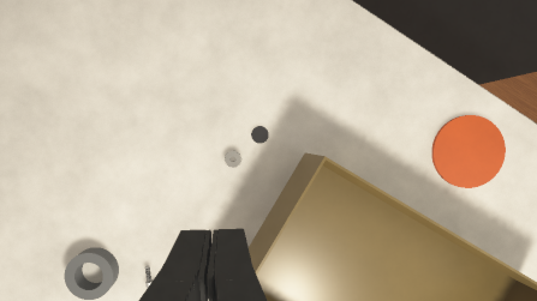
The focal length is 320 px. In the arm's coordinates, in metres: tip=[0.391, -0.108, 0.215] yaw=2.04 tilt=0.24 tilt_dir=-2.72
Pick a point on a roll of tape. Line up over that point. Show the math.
Roll of tape: pixel (82, 282)
Going straight down, the gripper lands at: (227, 173)
Offset right in the picture ≈ -0.172 m
Offset up in the picture ≈ -0.122 m
Picture right, in the arm's axes = (cos(yaw), sin(yaw)) = (cos(2.04), sin(2.04)) = (-0.452, 0.892)
Picture up, in the arm's axes = (-sin(yaw), cos(yaw)) = (-0.892, -0.452)
Move = offset right × picture right + offset up × picture up = -0.172 × (-0.452, 0.892) + (-0.122) × (-0.892, -0.452) = (0.187, -0.098) m
New position = tip + move = (0.391, -0.108) + (0.187, -0.098) = (0.578, -0.206) m
Distance to move = √(0.187² + (-0.098)²) = 0.211 m
Lined up before moving (within 0.02 m)? 0.211 ≥ 0.02, so no
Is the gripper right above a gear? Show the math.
Gear: pixel (232, 155)
Going straight down, the gripper lands at: (227, 173)
Offset right in the picture ≈ 0.006 m
Offset up in the picture ≈ 0.021 m
Picture right, in the arm's axes = (cos(yaw), sin(yaw)) = (cos(2.04), sin(2.04)) = (-0.452, 0.892)
Picture up, in the arm's axes = (-sin(yaw), cos(yaw)) = (-0.892, -0.452)
Move = offset right × picture right + offset up × picture up = 0.006 × (-0.452, 0.892) + 0.021 × (-0.892, -0.452) = (-0.021, -0.004) m
New position = tip + move = (0.391, -0.108) + (-0.021, -0.004) = (0.370, -0.112) m
Distance to move = √((-0.021)² + (-0.004)²) = 0.021 m
Lined up (within 0.02 m)? 0.021 ≥ 0.02, so no
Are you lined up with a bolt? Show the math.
Bolt: pixel (148, 276)
Going straight down, the gripper lands at: (227, 173)
Offset right in the picture ≈ -0.096 m
Offset up in the picture ≈ -0.118 m
Picture right, in the arm's axes = (cos(yaw), sin(yaw)) = (cos(2.04), sin(2.04)) = (-0.452, 0.892)
Picture up, in the arm's axes = (-sin(yaw), cos(yaw)) = (-0.892, -0.452)
Move = offset right × picture right + offset up × picture up = -0.096 × (-0.452, 0.892) + (-0.118) × (-0.892, -0.452) = (0.149, -0.032) m
New position = tip + move = (0.391, -0.108) + (0.149, -0.032) = (0.540, -0.140) m
Distance to move = √(0.149² + (-0.032)²) = 0.152 m
Lined up (within 0.02 m)? 0.152 ≥ 0.02, so no
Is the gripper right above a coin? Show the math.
Coin: pixel (260, 134)
Going straight down, the gripper lands at: (227, 173)
Offset right in the picture ≈ 0.039 m
Offset up in the picture ≈ 0.044 m
Picture right, in the arm's axes = (cos(yaw), sin(yaw)) = (cos(2.04), sin(2.04)) = (-0.452, 0.892)
Picture up, in the arm's axes = (-sin(yaw), cos(yaw)) = (-0.892, -0.452)
Move = offset right × picture right + offset up × picture up = 0.039 × (-0.452, 0.892) + 0.044 × (-0.892, -0.452) = (-0.057, 0.015) m
New position = tip + move = (0.391, -0.108) + (-0.057, 0.015) = (0.334, -0.093) m
Distance to move = √((-0.057)² + 0.015²) = 0.059 m
Lined up (within 0.02 m)? 0.059 ≥ 0.02, so no
